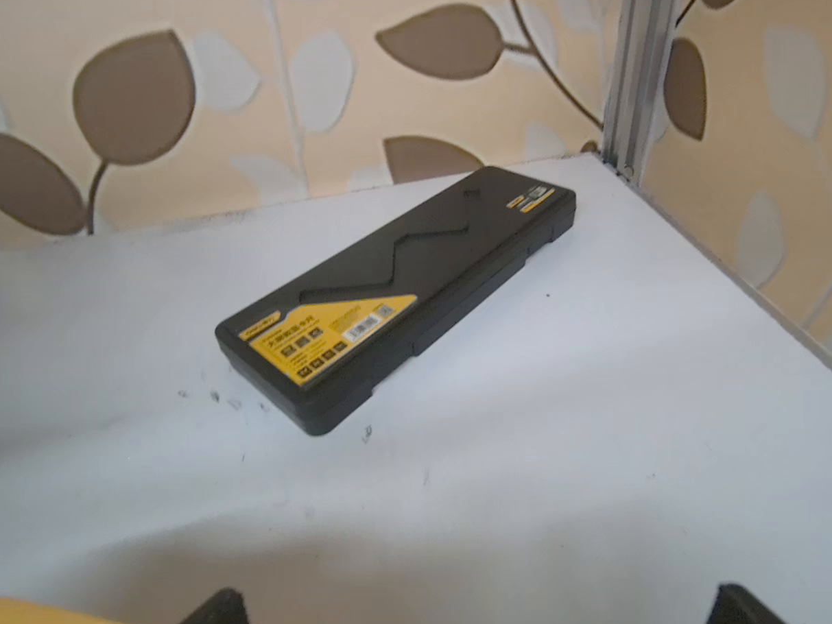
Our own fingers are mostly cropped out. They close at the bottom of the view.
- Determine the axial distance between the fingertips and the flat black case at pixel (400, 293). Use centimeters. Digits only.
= 18.5
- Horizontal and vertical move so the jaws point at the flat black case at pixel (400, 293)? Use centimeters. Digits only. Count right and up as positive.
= [-4.2, 0.0]
